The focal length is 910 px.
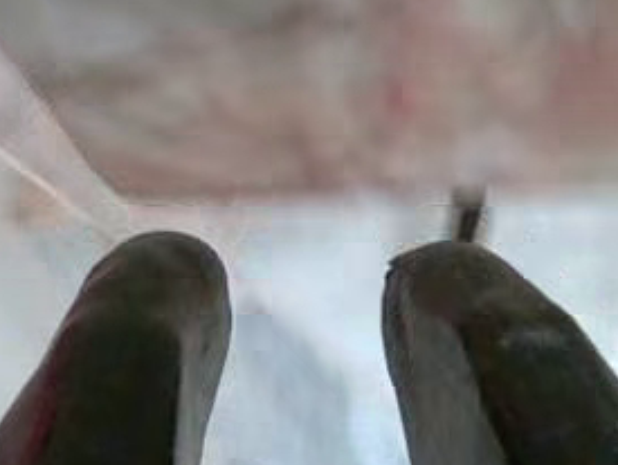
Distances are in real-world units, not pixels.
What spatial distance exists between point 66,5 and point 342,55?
0.327 ft

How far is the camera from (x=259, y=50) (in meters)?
0.332

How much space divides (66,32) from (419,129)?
0.540 ft

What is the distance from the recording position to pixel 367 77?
14.11 inches

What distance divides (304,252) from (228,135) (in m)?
0.363

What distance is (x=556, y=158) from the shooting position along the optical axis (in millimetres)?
453

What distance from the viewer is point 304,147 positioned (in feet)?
1.405

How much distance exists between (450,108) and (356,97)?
43 mm

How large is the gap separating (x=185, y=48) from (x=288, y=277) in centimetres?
44.5

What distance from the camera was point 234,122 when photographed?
39.6cm

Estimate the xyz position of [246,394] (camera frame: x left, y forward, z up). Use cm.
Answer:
(5.3, 73.8, -13.1)

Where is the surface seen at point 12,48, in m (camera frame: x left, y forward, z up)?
(0.105, 0.324, 0.065)

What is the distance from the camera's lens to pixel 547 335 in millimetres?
72

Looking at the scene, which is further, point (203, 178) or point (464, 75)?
point (203, 178)

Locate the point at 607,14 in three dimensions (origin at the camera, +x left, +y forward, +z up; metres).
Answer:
(-0.100, 0.318, 0.073)

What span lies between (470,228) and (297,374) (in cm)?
20.5

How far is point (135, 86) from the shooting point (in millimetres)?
357

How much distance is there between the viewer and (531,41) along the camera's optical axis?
33.5cm

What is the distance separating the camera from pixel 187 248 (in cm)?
9.7
